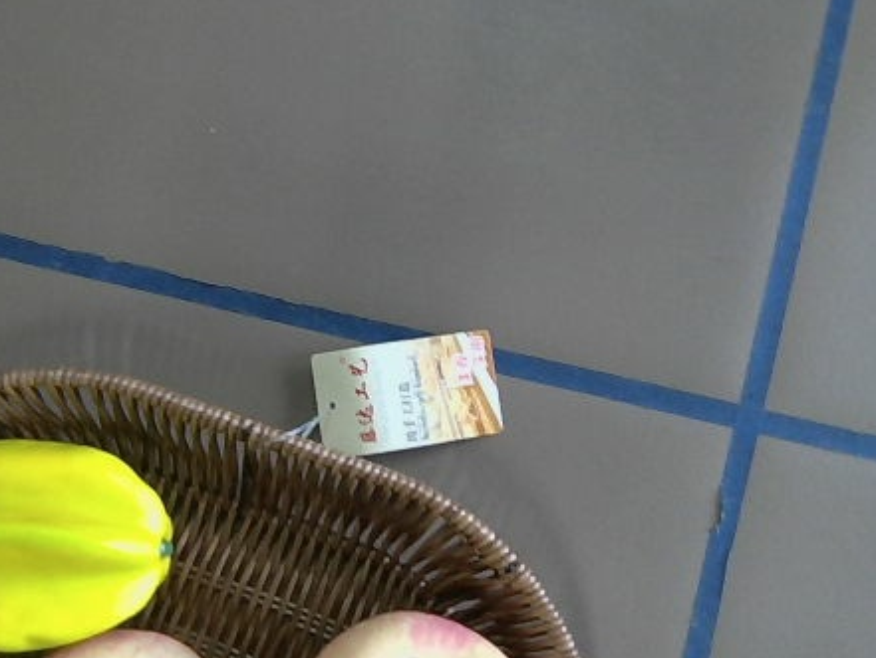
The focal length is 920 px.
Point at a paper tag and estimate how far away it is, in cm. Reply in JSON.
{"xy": [392, 396], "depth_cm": 35.9}
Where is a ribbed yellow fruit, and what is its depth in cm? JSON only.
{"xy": [10, 545], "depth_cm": 29.7}
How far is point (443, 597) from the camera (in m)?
0.353
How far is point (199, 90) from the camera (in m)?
0.380
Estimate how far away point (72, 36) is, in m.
0.382
